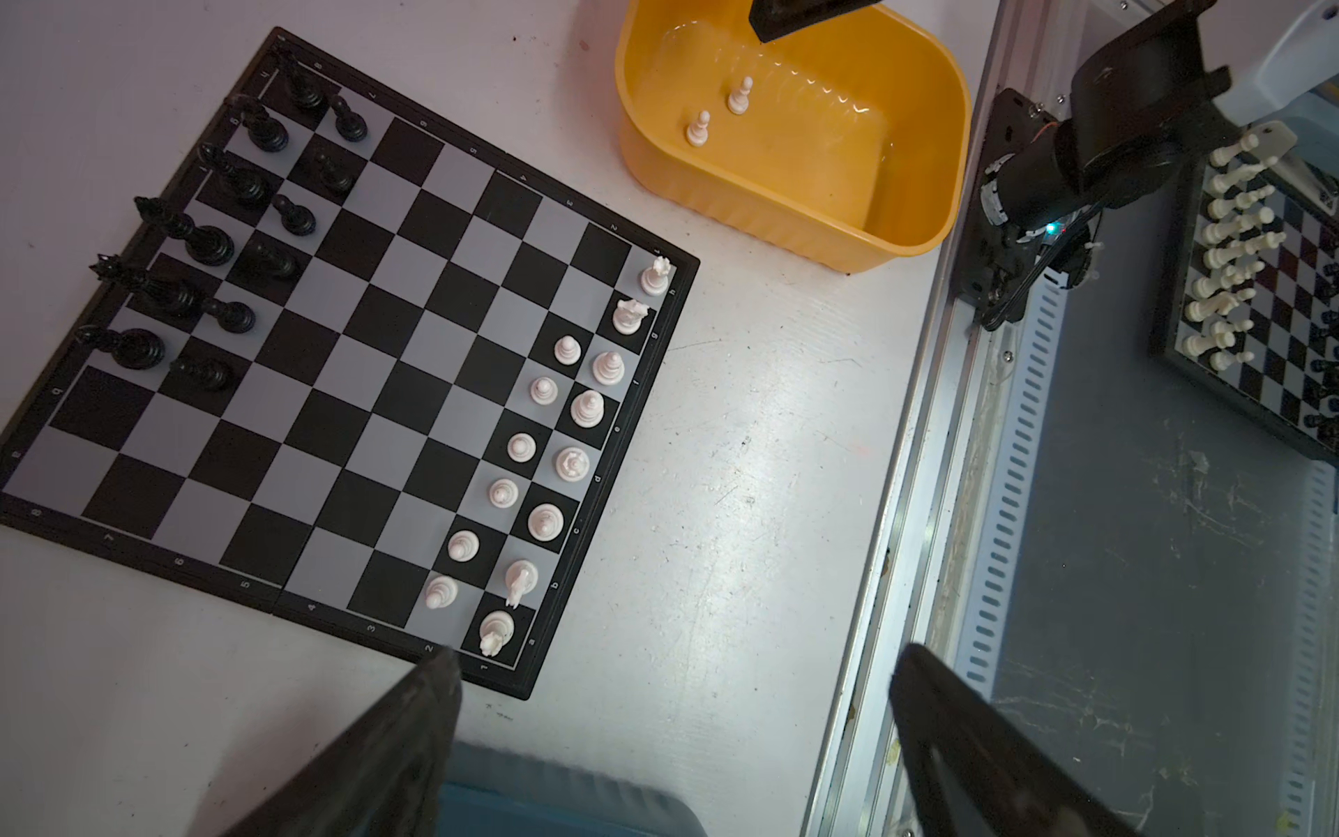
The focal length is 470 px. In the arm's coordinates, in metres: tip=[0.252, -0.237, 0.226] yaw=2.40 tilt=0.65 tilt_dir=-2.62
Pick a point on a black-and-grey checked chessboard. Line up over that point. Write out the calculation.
Black-and-grey checked chessboard: at (290, 492)
Spot straight below the gripper: (592, 546)
Offset right in the picture ≈ -0.163 m
Offset up in the picture ≈ 0.033 m
Picture right, in the arm's axes = (cos(yaw), sin(yaw)) = (cos(2.40), sin(2.40)) = (-0.737, 0.675)
Picture up, in the arm's axes = (-sin(yaw), cos(yaw)) = (-0.675, -0.737)
Move = offset right × picture right + offset up × picture up = -0.163 × (-0.737, 0.675) + 0.033 × (-0.675, -0.737) = (0.098, -0.134) m
Goal = tip + move = (0.252, -0.237) + (0.098, -0.134) = (0.350, -0.371) m
Length of the move = √(0.098² + (-0.134)²) = 0.166 m
Lined up to begin with (within 0.02 m)? 0.166 ≥ 0.02, so no
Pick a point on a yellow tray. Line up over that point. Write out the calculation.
Yellow tray: at (830, 172)
Spot straight below the gripper: (592, 546)
Offset right in the picture ≈ 0.182 m
Offset up in the picture ≈ 0.266 m
Picture right, in the arm's axes = (cos(yaw), sin(yaw)) = (cos(2.40), sin(2.40)) = (-0.737, 0.675)
Picture up, in the arm's axes = (-sin(yaw), cos(yaw)) = (-0.675, -0.737)
Move = offset right × picture right + offset up × picture up = 0.182 × (-0.737, 0.675) + 0.266 × (-0.675, -0.737) = (-0.314, -0.073) m
Goal = tip + move = (0.252, -0.237) + (-0.314, -0.073) = (-0.062, -0.310) m
Length of the move = √((-0.314)² + (-0.073)²) = 0.322 m
Lined up to begin with (within 0.02 m)? 0.322 ≥ 0.02, so no
